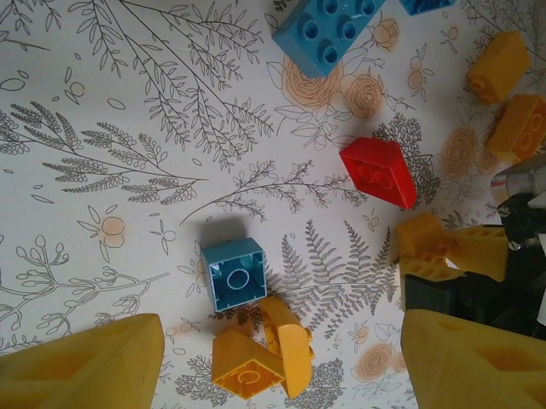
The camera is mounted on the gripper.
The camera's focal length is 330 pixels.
Input: Tap the yellow brick @ x=499, y=68 on its left side, camera view. Does the yellow brick @ x=499, y=68 end up closer or farther, relative to the small blue brick @ x=235, y=280?
Output: farther
Input: Shove the small blue brick @ x=235, y=280 toward the yellow brick @ x=499, y=68: does it go right or left in this picture?
Output: right
